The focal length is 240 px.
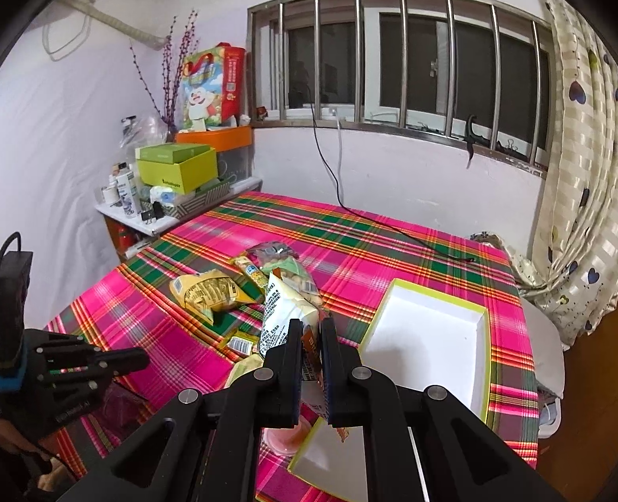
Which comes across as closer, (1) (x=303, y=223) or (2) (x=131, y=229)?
(1) (x=303, y=223)

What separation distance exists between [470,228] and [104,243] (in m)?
1.582

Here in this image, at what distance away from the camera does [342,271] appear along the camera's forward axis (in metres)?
0.402

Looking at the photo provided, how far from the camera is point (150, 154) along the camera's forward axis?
586mm

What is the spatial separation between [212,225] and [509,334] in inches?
25.03

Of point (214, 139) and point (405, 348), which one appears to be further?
point (214, 139)

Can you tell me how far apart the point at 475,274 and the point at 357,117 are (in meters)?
0.564

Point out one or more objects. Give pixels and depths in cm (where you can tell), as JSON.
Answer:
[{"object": "dark purple packet", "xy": [120, 405]}, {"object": "shallow yellow-green box", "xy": [434, 341], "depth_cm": 26.8}]

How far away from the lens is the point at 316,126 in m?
0.733

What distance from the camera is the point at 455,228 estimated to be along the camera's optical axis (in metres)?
0.654

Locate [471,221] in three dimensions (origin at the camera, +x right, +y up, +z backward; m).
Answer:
(0.490, 0.096, -0.618)

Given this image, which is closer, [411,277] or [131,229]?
[411,277]

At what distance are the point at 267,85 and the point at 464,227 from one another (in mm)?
880

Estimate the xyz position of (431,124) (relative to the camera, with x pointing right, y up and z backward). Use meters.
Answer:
(0.369, 0.390, -0.601)

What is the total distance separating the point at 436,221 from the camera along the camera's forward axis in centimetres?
68.0

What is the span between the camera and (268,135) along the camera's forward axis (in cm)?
82.8

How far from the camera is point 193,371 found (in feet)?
0.775

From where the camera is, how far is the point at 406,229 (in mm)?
535
